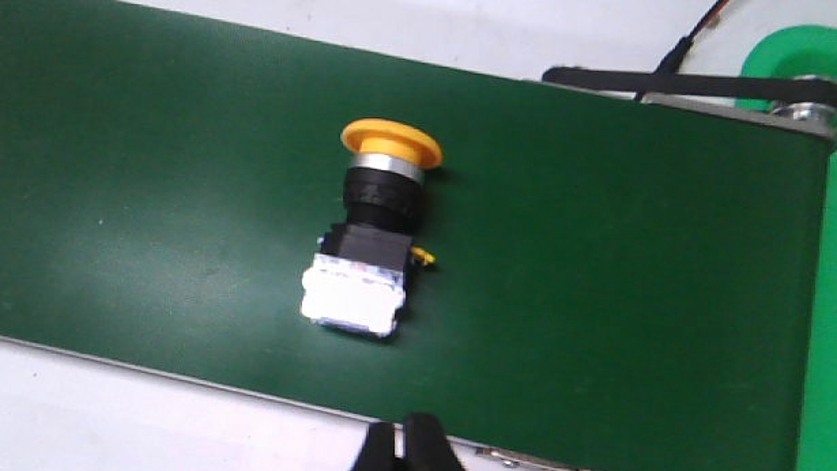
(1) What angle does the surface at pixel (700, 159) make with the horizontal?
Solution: Roughly 1°
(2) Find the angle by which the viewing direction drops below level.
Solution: Roughly 73°
